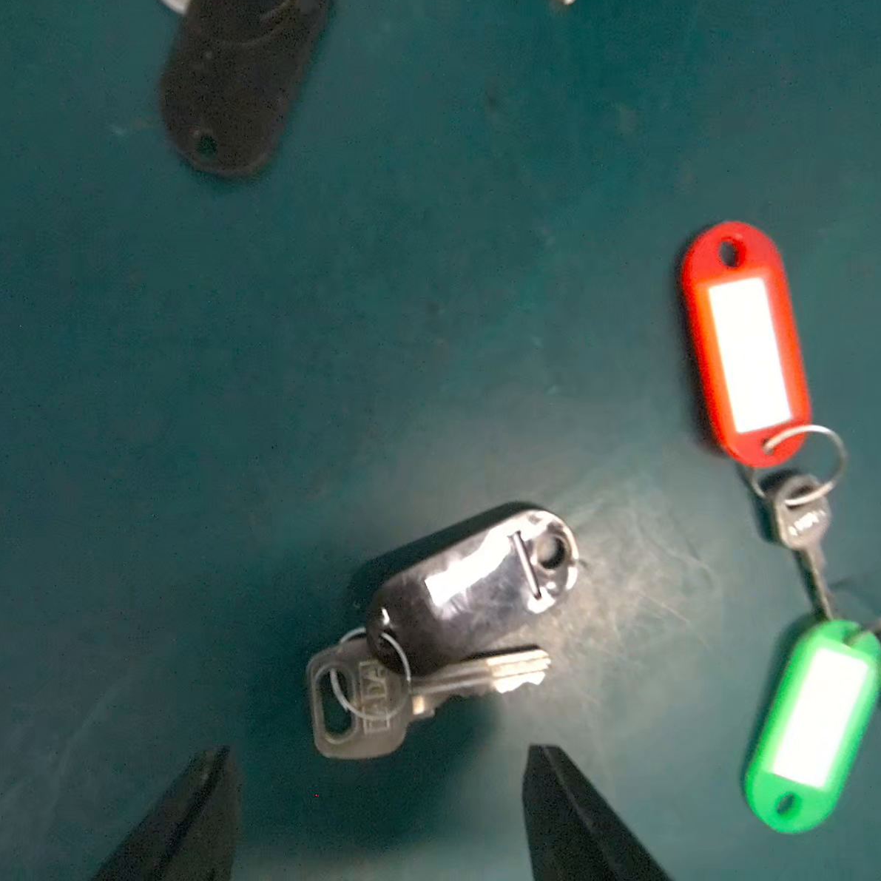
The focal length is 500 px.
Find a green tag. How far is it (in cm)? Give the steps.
Position in the image: (831, 682)
Edge pixels: (776, 830), (853, 623)
Apparent size = sqrt((853 - 776)^2 + (830 - 623)^2) = 221 px
Actual size ≈ 4.8 cm
Depth = focal length * actual size / apparent size = 500 * 4.8 / 221 = 10.9 cm
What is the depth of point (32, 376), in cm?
9.7
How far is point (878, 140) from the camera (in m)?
0.106
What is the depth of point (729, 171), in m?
0.104
